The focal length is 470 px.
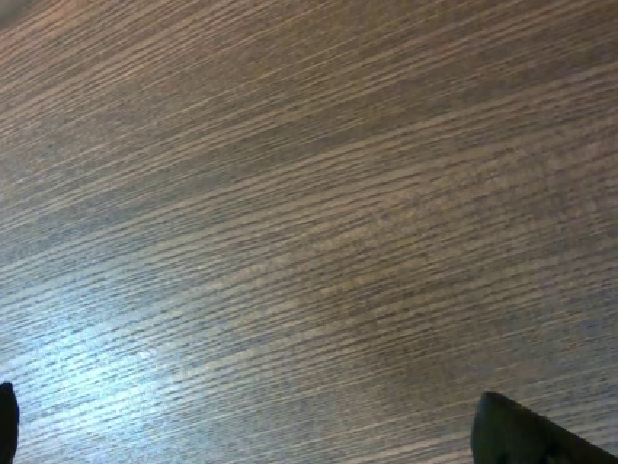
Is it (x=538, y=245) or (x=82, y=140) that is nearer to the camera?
(x=538, y=245)

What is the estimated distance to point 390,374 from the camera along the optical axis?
0.515 ft

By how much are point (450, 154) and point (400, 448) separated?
0.096 m

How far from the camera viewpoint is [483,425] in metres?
0.096

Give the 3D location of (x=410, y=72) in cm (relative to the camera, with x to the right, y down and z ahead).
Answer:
(3.3, -5.3, 16.4)

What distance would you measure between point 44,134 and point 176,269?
0.266 ft

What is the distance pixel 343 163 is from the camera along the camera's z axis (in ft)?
0.538

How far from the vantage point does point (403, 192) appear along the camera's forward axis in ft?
0.528

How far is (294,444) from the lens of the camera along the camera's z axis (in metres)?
0.159

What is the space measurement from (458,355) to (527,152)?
0.220ft

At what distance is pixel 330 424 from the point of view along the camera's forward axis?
15.8 cm

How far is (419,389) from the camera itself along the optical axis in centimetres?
15.5

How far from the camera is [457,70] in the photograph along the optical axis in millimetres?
162

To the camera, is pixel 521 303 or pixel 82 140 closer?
pixel 521 303

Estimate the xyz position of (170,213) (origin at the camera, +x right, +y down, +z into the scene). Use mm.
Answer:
(-52, -7, 171)

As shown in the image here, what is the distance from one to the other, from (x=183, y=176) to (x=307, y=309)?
6.6cm

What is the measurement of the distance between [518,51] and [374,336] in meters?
0.102

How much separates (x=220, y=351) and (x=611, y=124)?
14.3 cm

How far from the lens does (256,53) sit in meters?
0.171

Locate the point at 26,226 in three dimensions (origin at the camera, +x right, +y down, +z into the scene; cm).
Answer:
(-11.5, -0.2, 17.9)

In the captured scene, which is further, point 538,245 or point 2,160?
point 2,160
